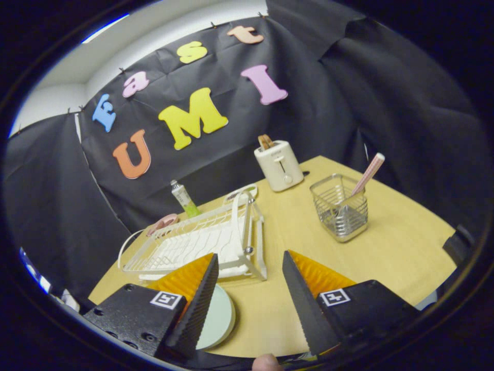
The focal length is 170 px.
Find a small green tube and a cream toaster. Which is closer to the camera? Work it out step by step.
Small green tube: pixel (183, 198), depth ≈ 68.2 cm
Cream toaster: pixel (279, 165), depth ≈ 53.0 cm
Comparison: 53.0 < 68.2
Closer to the camera: cream toaster
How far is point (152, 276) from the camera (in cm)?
29.4
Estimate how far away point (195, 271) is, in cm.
10.4
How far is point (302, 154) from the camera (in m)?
0.85
